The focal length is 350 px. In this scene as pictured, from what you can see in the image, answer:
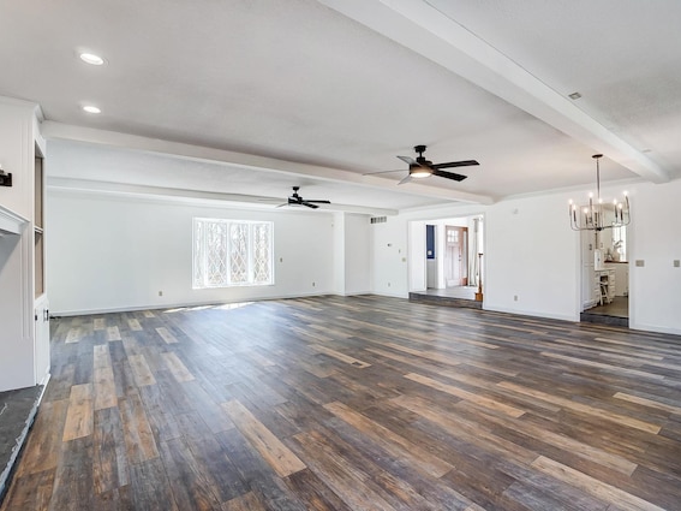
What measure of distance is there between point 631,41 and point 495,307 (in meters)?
6.50

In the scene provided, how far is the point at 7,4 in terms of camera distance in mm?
1885

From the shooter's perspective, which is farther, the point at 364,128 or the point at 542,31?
the point at 364,128

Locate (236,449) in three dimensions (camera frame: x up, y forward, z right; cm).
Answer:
(-129, 231, -70)

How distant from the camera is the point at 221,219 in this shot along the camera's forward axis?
9.03 metres

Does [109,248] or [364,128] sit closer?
[364,128]

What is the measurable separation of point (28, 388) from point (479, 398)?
404 cm

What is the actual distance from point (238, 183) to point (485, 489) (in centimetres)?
586

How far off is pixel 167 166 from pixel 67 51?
3003 millimetres

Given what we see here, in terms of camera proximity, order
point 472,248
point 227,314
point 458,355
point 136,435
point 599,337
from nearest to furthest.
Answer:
point 136,435 < point 458,355 < point 599,337 < point 227,314 < point 472,248

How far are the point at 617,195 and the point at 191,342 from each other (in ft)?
25.0

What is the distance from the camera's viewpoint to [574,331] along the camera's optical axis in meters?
5.80

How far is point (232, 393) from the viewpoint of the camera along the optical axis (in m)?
3.23

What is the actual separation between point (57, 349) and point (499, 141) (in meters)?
6.37

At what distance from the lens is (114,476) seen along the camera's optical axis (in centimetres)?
203

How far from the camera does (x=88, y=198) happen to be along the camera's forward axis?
290 inches

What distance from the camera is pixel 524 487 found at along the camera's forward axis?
1.91 metres

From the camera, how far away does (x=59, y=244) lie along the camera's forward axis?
280 inches

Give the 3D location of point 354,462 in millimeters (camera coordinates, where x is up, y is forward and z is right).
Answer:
(-1290, 2160, 90)

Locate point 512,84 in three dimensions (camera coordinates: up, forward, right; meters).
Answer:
(1.18, 2.40, 1.19)

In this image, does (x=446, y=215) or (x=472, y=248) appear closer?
(x=446, y=215)

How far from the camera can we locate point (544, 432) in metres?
2.51

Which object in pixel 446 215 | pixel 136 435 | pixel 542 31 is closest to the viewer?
pixel 542 31
